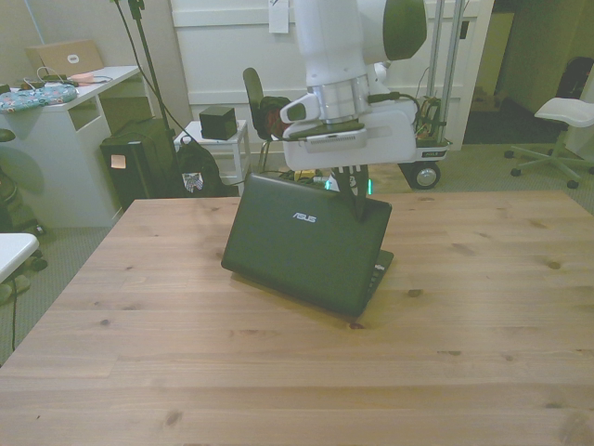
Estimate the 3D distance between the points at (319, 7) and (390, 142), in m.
0.192
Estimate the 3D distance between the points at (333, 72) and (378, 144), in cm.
11.6
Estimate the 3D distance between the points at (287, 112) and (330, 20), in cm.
13.1
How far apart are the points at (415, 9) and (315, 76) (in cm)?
16.2
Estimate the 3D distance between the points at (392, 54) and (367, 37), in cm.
4.7
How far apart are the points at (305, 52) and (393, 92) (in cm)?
12.9
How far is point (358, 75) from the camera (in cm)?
47.0
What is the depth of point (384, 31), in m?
0.497
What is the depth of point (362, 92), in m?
0.481
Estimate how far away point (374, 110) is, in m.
0.492
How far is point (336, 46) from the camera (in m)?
0.450
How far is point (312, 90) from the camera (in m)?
0.489
